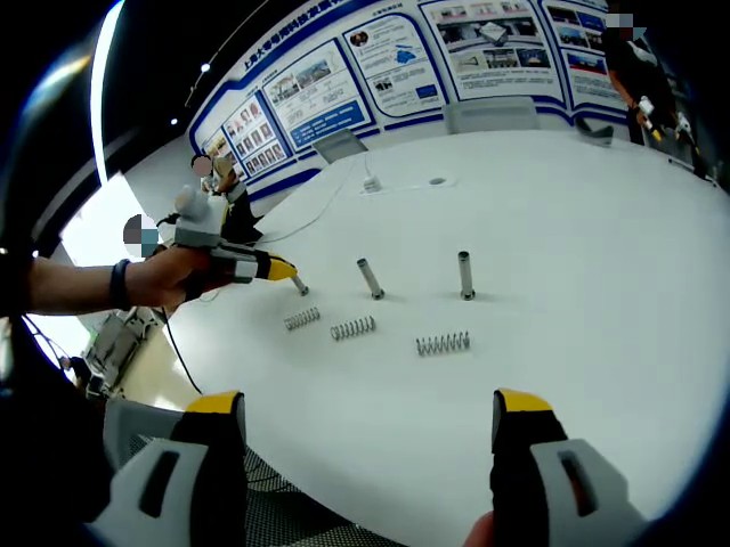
### Does the camera see the surface at (305, 391) from a shorter distance than the springs at (354, 328)?
yes

### Give me the range from the camera to the surface at (496, 301). A rough figure will do.
approximately 23cm

### The surface at (554, 218) closer than the surface at (431, 146)?
yes

### Nearer to camera: the surface at (248, 399), or the surface at (544, 375)?
the surface at (544, 375)

### how far away is the surface at (554, 218) from the springs at (354, 328)
A rough figure will do.
approximately 34cm

### Camera-to-surface at (408, 308) range? A rough figure will do.
approximately 27cm

